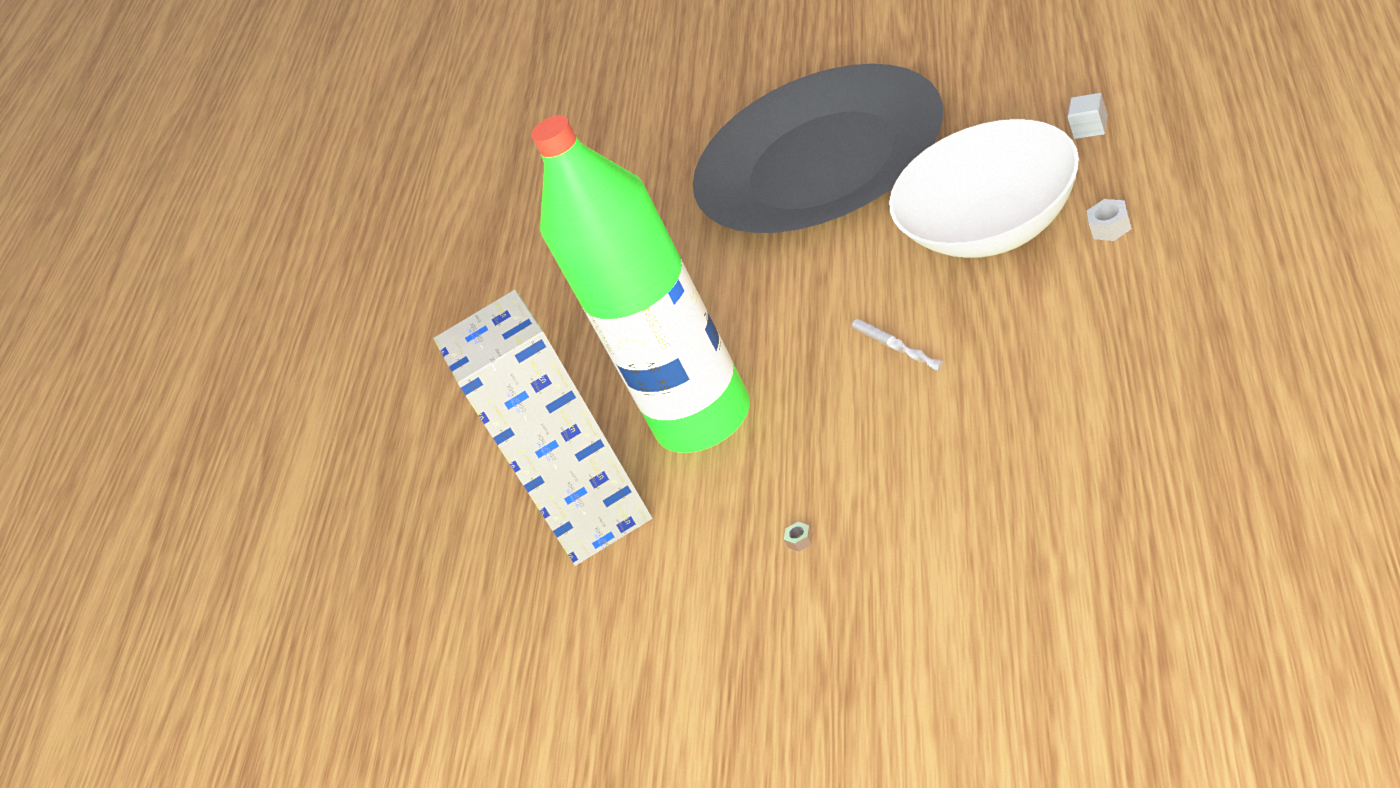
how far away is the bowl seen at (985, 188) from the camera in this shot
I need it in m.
1.61m
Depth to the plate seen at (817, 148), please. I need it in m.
1.76m
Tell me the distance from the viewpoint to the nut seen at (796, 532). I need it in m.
1.39m
